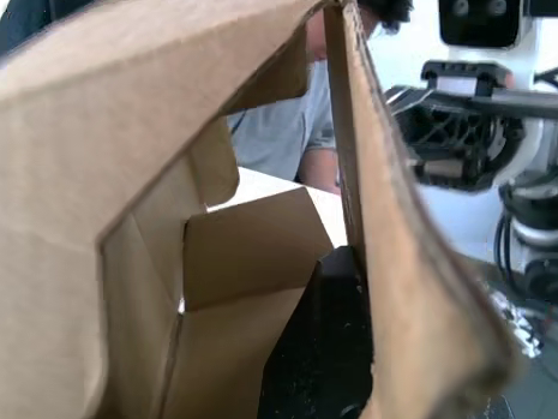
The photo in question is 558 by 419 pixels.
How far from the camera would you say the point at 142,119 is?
67 millimetres

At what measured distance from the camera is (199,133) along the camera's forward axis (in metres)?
0.067

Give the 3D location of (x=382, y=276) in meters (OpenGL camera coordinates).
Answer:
(0.013, -0.009, -0.059)

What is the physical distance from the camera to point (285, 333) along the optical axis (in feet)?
0.230

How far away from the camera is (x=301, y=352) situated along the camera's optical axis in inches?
2.58

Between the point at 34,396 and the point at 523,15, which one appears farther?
the point at 523,15

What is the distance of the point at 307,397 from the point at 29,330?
0.128 ft

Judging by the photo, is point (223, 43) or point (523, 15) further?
point (523, 15)

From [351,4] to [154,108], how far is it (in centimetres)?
3.1

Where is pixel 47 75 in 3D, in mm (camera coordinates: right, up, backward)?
(-33, 19, -69)

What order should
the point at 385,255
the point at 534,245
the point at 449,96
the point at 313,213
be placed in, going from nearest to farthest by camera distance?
the point at 385,255, the point at 313,213, the point at 449,96, the point at 534,245

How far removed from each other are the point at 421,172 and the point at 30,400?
0.203 meters

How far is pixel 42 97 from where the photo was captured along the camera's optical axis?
0.219ft

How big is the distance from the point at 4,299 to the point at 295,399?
4.2cm

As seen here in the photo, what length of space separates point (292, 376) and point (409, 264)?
2.4 centimetres

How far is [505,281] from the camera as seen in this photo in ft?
1.337

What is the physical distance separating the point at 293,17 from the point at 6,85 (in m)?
0.042

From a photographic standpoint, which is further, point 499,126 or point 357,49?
point 499,126

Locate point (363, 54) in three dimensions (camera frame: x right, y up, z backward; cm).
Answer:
(1.1, 2.0, -6.2)

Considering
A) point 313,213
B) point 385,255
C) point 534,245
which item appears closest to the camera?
point 385,255

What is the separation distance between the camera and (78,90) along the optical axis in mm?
66

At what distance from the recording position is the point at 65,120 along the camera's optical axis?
2.63 inches

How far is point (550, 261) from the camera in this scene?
1.171 ft
